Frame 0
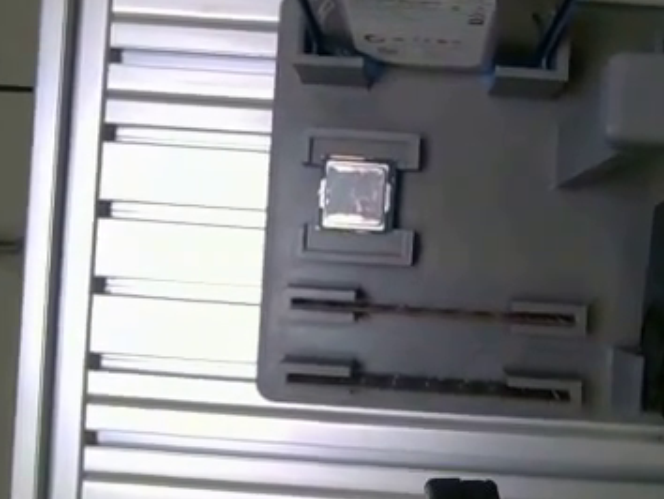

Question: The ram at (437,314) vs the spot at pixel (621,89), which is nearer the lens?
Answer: spot at pixel (621,89)

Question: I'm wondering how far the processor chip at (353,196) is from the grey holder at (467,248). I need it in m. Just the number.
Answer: 0.062

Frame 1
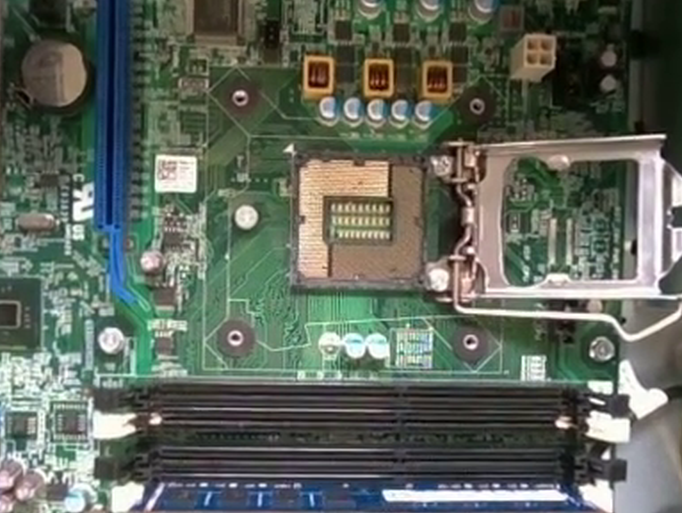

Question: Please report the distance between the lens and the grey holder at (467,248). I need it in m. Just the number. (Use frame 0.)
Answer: 0.365

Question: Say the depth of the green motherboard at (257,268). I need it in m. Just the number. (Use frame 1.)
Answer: 0.223

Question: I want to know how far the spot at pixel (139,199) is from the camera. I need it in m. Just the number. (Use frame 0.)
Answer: 0.392

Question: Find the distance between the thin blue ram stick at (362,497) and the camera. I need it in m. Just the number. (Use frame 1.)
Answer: 0.205

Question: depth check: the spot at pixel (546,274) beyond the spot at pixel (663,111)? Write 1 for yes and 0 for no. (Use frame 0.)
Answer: 1

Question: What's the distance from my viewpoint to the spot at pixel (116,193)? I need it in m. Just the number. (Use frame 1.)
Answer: 0.211

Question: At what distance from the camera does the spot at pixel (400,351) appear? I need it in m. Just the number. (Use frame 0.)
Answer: 0.367

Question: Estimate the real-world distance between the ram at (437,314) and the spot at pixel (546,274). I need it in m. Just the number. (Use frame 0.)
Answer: 0.058

